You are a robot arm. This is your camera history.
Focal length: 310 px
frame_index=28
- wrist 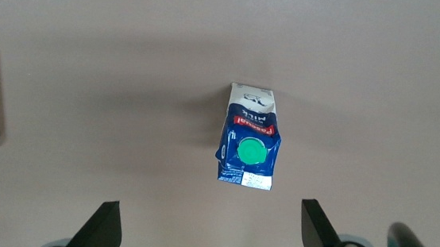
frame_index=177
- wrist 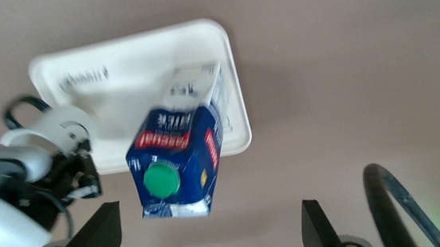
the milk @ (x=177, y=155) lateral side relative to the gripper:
left
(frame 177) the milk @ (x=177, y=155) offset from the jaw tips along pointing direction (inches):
4
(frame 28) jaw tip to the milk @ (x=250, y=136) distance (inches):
9
